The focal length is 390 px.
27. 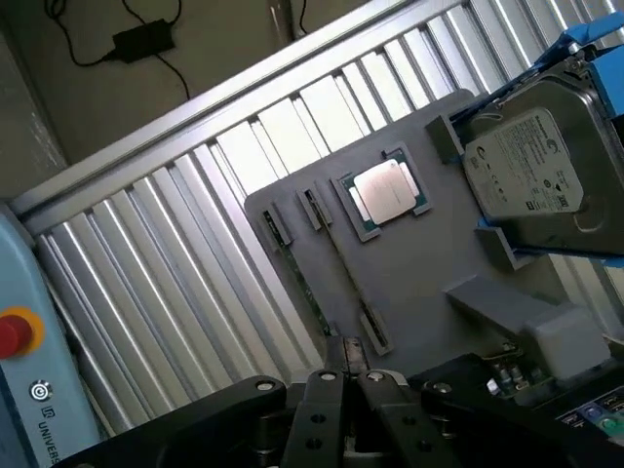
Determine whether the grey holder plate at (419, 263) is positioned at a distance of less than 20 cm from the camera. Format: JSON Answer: {"estimate": false}
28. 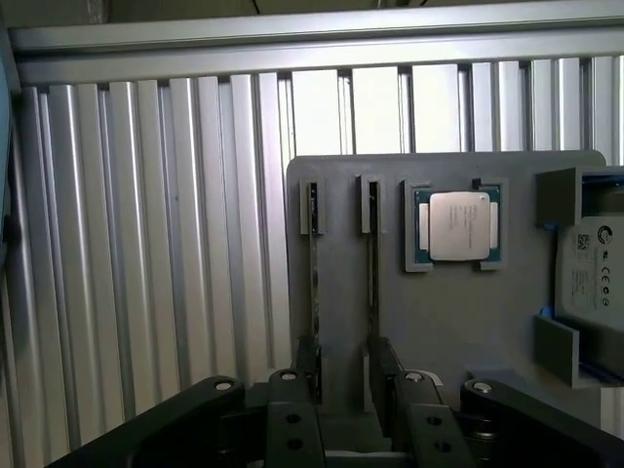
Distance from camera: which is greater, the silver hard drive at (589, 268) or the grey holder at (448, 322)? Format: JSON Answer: {"estimate": "grey holder"}
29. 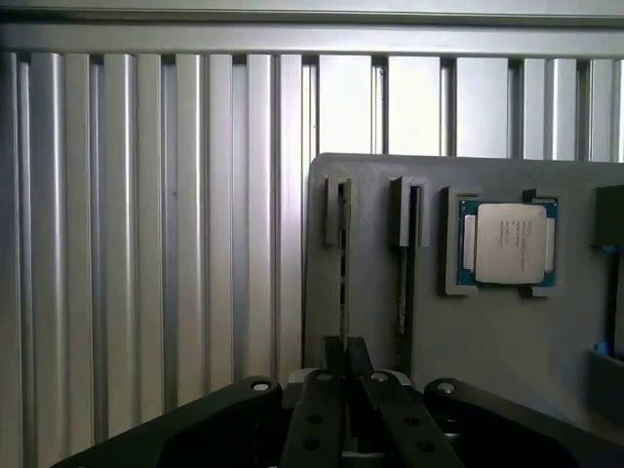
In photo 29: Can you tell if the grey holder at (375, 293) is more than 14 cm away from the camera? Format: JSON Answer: {"estimate": true}
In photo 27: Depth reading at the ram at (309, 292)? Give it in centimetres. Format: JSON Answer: {"estimate_cm": 30.9}
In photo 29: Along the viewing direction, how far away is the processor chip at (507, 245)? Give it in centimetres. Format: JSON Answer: {"estimate_cm": 19.9}
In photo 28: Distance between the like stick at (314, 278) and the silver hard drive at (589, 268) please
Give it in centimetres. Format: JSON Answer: {"estimate_cm": 15.8}
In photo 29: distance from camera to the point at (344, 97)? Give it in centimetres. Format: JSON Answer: {"estimate_cm": 21.9}
